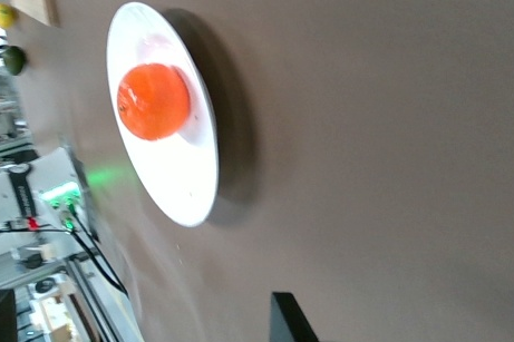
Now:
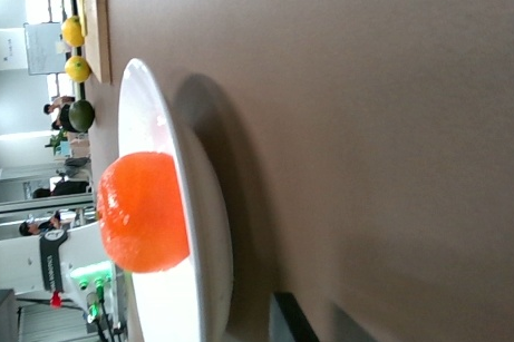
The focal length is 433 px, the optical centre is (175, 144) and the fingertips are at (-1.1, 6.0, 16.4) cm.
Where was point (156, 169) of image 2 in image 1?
[161, 71]
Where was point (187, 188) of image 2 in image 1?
[197, 72]
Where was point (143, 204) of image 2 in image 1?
[156, 94]
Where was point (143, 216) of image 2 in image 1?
[157, 101]
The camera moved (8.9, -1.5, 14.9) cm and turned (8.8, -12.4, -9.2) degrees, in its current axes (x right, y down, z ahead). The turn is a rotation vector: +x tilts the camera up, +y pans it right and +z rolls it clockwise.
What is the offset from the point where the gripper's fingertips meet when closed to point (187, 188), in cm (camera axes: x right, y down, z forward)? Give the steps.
Same point in image 1: (197, 72)
Lens distortion: small
Without the rotation = (197, 72) rotated by (-8.8, 12.4, 9.2) degrees = (299, 150)
Shift in x = 299 − 187 = 112 px
Pixels from centre = 299 − 175 = 124 px
Depth = (focal length × move right − pixels from centre × move ahead) / shift = (433 × 8.9 − 124 × 14.9) / 112 = (3853.7 − 1847.6) / 112 = 2006.1 / 112 = 17.9 cm
Right of the camera = (x − centre x) × depth / focal length = (187 − 175) × 17.9 / 433 = 0.5 cm
Down from the camera = (y − centre y) × depth / focal length = (188 − 144) × 17.9 / 433 = 1.8 cm
From the fingertips = (right, down, depth) − fingertips = (0.5, 1.8, 17.9) − (-1.1, 6.0, 16.4) = (1.6, -4.2, 1.5) cm
If I closed now, would that point be between the fingertips? no
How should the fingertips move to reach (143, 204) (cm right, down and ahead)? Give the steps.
Same point in image 1: (156, 94)
Lens distortion: small
Without the rotation = (156, 94) rotated by (-8.8, 12.4, 9.2) degrees = (253, 166)
Shift in x = 253 − 143 = 110 px
Pixels from centre = 253 − 175 = 78 px
Depth = (focal length × move right − pixels from centre × move ahead) / shift = (433 × 8.9 − 78 × 14.9) / 110 = (3853.7 − 1162.2) / 110 = 2691.5 / 110 = 24.5 cm
Right of the camera = (x − centre x) × depth / focal length = (143 − 175) × 24.5 / 433 = -1.8 cm
Down from the camera = (y − centre y) × depth / focal length = (204 − 144) × 24.5 / 433 = 3.4 cm
From the fingertips = (right, down, depth) − fingertips = (-1.8, 3.4, 24.5) − (-1.1, 6.0, 16.4) = (-0.7, -2.6, 8.1) cm
If I closed now, would that point be between the fingertips? no
